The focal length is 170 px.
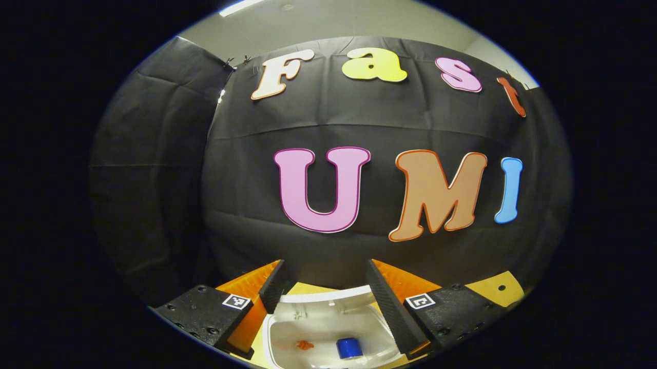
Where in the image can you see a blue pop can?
[350,347]

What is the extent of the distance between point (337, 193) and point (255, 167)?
31.1cm

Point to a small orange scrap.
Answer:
(304, 344)

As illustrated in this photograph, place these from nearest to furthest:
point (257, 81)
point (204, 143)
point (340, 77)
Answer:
point (340, 77) < point (257, 81) < point (204, 143)

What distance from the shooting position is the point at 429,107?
361mm

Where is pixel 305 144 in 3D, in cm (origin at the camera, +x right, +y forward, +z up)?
(-7.0, 47.2, 14.4)

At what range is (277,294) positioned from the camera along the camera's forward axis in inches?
3.99

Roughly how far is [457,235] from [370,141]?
17.25 inches

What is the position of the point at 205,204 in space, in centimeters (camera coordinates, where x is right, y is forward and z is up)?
(-59.4, 61.1, -9.9)

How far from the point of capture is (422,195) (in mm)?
379

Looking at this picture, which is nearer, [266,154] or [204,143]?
[266,154]

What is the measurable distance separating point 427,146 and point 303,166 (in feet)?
1.209

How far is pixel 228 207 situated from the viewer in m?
0.575

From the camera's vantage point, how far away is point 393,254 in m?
0.441

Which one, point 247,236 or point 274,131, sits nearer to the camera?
point 274,131

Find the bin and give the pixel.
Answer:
(329, 328)

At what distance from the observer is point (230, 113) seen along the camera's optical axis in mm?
560

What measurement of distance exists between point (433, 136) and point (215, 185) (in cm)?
83.9

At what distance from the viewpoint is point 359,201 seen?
0.446 metres

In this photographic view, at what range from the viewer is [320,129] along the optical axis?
0.454 meters
